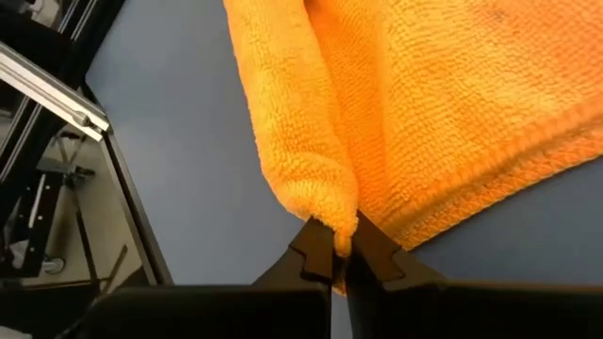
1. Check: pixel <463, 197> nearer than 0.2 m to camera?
Yes
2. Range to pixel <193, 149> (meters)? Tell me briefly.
The range from the camera to pixel <193, 149> is 0.209 m.
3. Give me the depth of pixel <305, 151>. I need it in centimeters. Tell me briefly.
The distance between the lens and pixel <305, 151> is 10.3 cm.
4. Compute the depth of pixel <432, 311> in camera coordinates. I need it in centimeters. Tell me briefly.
Measured from the camera, pixel <432, 311> is 4.0 cm away.
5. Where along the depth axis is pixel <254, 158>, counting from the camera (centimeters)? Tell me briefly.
Pixel <254, 158> is at a depth of 17.3 cm.
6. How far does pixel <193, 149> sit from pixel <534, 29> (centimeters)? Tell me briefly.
Pixel <534, 29> and pixel <193, 149> are 18.9 cm apart.
